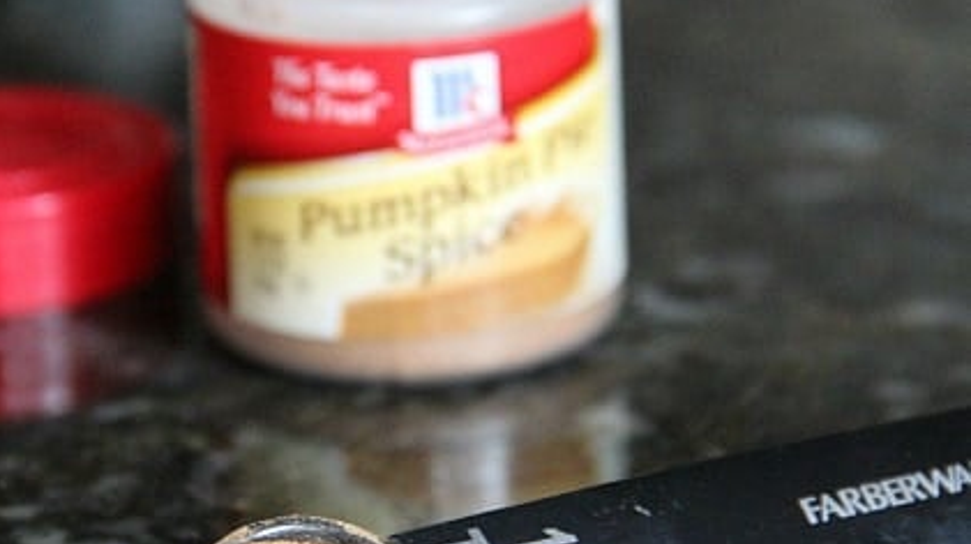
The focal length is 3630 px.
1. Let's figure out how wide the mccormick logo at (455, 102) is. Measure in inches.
0.4
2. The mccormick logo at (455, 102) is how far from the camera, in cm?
36.6
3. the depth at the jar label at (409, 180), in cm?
36.9
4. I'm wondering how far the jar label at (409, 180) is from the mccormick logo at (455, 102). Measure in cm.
0.9
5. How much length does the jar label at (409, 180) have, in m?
0.043
